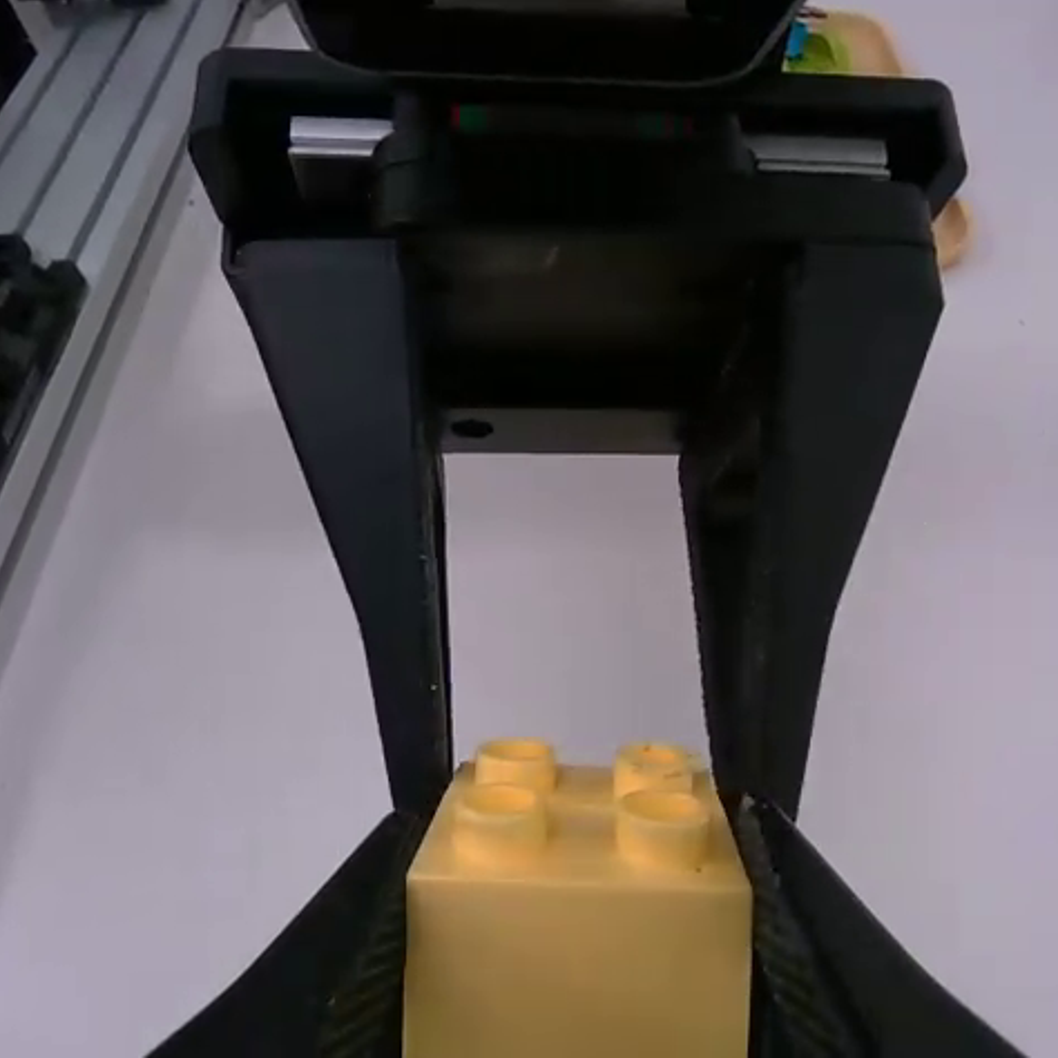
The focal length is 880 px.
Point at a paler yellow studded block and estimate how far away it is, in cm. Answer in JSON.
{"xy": [579, 896], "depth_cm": 7.6}
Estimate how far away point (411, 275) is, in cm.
11.0
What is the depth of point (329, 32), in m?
0.086
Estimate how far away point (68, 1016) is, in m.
0.289
